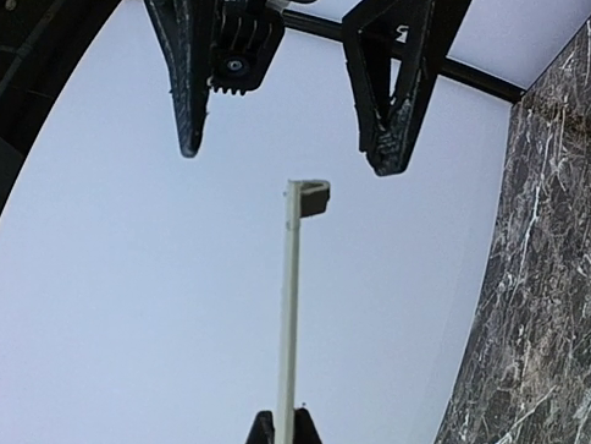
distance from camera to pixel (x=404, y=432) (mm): 646
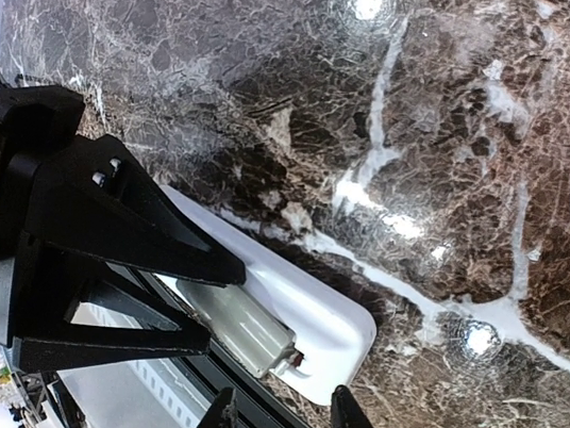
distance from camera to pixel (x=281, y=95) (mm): 132
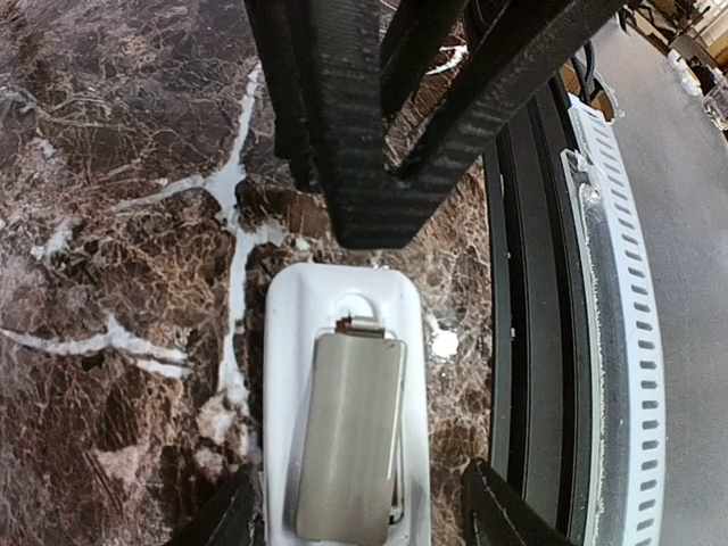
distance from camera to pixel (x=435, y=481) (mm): 120
